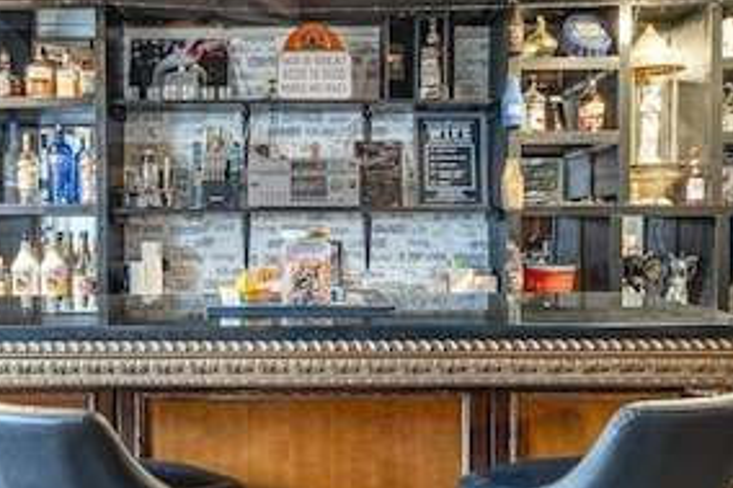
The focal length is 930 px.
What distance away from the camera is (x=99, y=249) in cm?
415

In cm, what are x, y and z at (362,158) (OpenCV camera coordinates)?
(-3, -40, 444)

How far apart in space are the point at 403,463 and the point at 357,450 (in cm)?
11

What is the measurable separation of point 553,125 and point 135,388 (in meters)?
2.94

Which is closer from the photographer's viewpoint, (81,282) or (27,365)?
(27,365)

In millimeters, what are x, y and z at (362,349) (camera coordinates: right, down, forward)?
(-13, 232, 2028)

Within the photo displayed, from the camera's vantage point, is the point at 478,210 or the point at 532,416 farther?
the point at 478,210

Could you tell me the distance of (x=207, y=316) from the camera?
228 centimetres

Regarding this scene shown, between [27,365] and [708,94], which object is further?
[708,94]

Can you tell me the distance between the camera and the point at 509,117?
164 inches

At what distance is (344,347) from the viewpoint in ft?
6.65

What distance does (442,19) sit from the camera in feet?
14.4

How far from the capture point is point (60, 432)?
1.55m

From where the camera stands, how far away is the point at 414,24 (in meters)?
4.44

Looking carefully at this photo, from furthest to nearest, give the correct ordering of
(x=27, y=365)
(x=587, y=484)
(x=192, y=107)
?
(x=192, y=107), (x=27, y=365), (x=587, y=484)

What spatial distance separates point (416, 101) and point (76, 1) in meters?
1.56

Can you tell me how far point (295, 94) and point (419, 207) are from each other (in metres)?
0.77

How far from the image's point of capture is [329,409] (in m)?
2.16

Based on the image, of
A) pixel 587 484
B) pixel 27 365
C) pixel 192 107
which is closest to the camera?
pixel 587 484

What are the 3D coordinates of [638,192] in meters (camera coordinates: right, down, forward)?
(1.25, -0.23, 4.47)

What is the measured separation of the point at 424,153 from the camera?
4.51 meters

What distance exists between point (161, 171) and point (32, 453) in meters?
2.99

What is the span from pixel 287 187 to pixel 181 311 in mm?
1873
